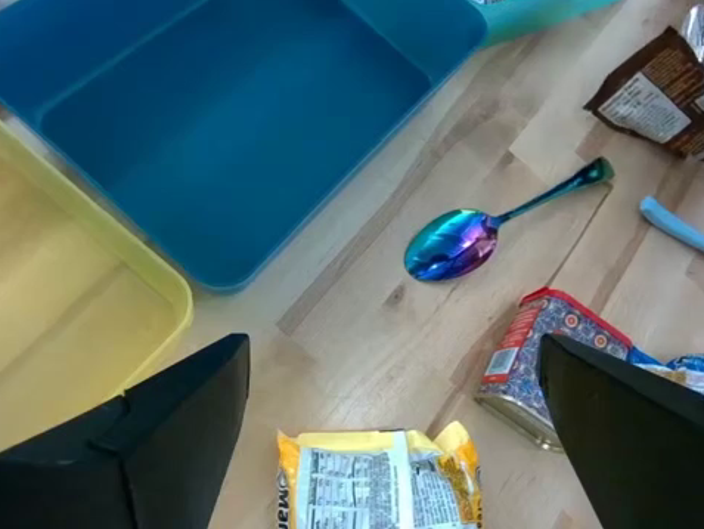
1. What's the z-distance of the spot at (171, 376) from the camera (cm)? No need to be exact. Just the number.
8
2. What's the z-distance of the spot at (65, 452) from the camera (cm)? No need to be exact. Just the number.
6
3. What's the z-distance of the spot at (421, 491) from the camera (cm)? No need to be exact. Just the number.
25
4. What's the z-distance of the spot at (188, 179) from the camera (cm)? No need to be exact. Just the number.
31
5. What's the z-distance of the spot at (331, 169) from the camera (cm)? No need to be exact. Just the number.
33
6. What's the z-distance of the spot at (155, 36) from the camera (cm)? No need to be exact. Just the number.
33
7. Let me know the depth of the spot at (43, 152). In cm, please. No need to be exact. Just the number.
29
